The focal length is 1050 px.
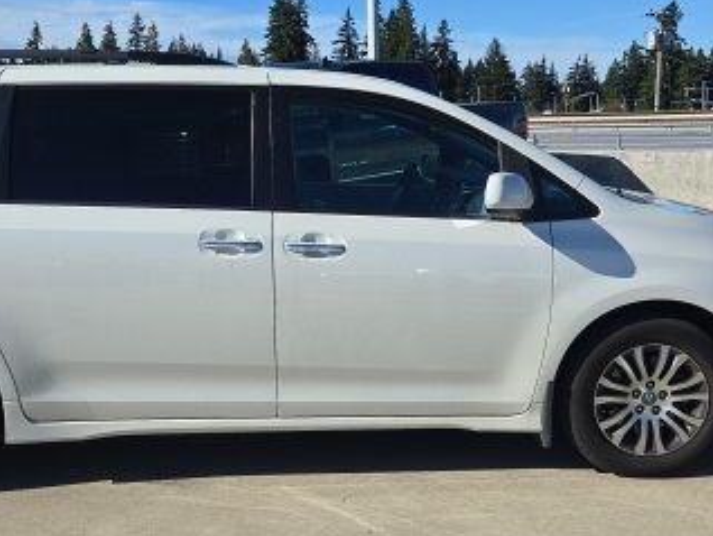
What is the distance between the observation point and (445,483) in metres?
4.59

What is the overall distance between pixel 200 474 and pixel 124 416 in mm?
481

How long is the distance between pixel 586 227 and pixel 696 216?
610mm

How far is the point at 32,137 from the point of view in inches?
174

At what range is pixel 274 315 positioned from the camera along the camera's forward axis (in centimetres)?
437

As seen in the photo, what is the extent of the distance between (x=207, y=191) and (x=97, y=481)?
4.55 ft

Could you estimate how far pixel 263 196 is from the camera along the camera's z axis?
4407 mm

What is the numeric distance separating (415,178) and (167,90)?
3.73ft

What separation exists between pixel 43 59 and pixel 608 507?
312 cm

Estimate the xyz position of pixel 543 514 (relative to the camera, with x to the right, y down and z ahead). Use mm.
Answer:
(749, 989, 4238)

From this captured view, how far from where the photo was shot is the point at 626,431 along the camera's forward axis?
461cm

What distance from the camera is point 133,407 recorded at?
175 inches

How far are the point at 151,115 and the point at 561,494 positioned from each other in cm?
237

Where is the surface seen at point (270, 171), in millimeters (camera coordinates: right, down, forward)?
(-368, -409, 4444)

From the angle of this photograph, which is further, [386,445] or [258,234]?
[386,445]

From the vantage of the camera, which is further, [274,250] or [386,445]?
[386,445]

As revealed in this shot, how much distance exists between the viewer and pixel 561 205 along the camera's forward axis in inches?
179

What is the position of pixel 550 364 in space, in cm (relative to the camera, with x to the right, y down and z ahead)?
(83, 41, 452)

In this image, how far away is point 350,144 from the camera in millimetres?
4541

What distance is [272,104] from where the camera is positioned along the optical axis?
4514 mm
